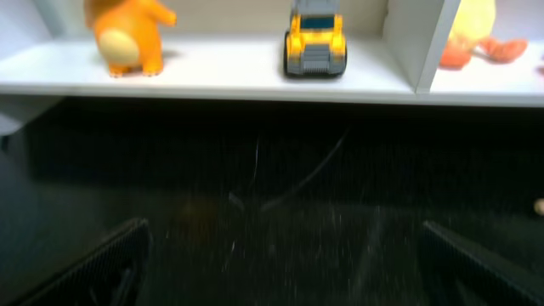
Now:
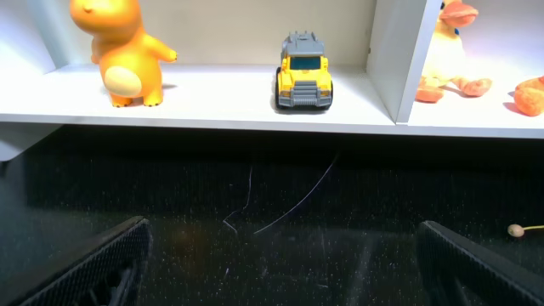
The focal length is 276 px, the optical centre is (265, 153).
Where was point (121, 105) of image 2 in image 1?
[119, 76]
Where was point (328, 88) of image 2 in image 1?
[342, 53]
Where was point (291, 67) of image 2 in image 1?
[302, 29]
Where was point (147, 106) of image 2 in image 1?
[146, 76]
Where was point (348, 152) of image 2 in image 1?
[361, 125]
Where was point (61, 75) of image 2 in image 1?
[56, 45]
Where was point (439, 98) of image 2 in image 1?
[465, 63]
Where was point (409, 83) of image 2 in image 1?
[434, 45]
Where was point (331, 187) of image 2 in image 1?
[342, 161]
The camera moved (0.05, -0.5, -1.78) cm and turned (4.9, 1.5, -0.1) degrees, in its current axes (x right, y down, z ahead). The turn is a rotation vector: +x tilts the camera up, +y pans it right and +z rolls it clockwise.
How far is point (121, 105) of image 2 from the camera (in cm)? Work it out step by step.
Match in image 1: (119, 76)
Lens distortion: small
With the camera's turn undone = (119, 76) rotated by (-4.9, -1.5, 0.1) degrees = (113, 100)
Disparity in x = 113 − 121 = -8 px, too small to triangulate
Estimated depth ≈ 32.8 cm
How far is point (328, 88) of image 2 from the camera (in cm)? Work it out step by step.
Match in image 1: (342, 53)
Lens distortion: small
With the camera's turn undone = (342, 53) rotated by (-4.9, -1.5, 0.1) degrees = (332, 80)
Disparity in y = 80 − 88 = -8 px, too small to triangulate
Estimated depth ≈ 28.5 cm
